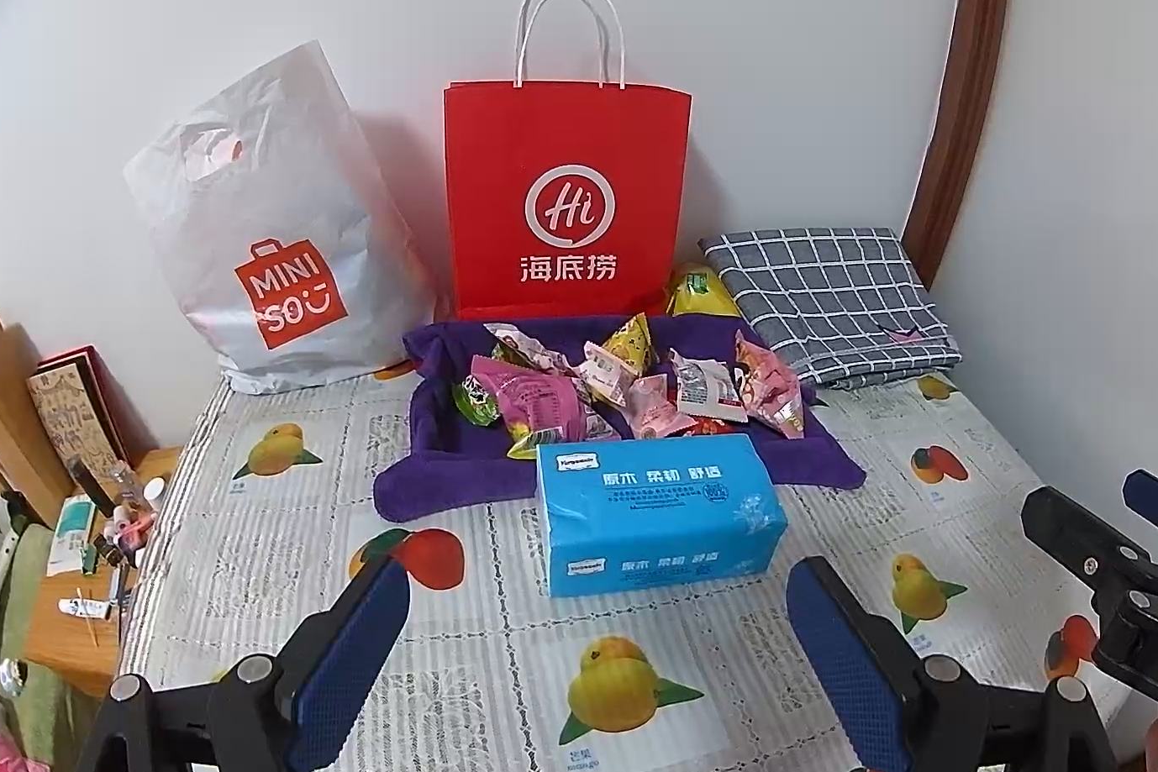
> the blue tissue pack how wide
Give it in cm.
My estimate is 10 centimetres.
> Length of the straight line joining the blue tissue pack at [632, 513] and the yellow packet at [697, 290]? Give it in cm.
The distance is about 35 centimetres.
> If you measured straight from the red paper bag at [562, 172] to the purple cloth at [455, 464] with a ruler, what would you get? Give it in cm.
That's roughly 28 centimetres.
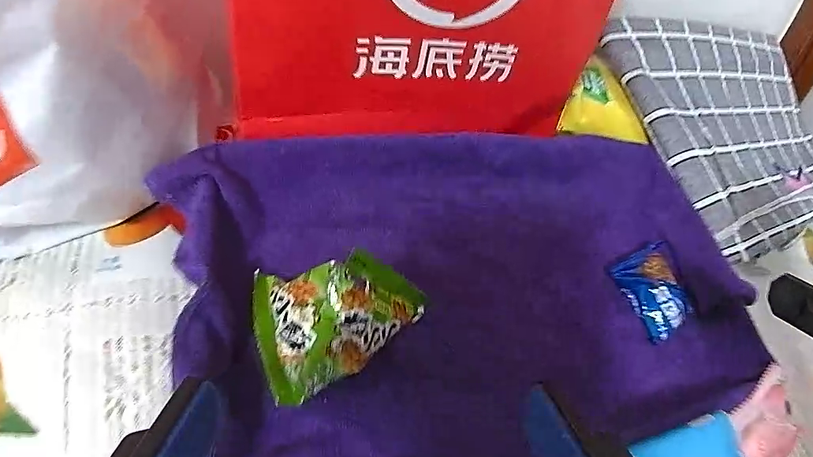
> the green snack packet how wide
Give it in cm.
My estimate is 5 centimetres.
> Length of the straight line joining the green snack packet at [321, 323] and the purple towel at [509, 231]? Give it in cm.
The distance is about 15 centimetres.
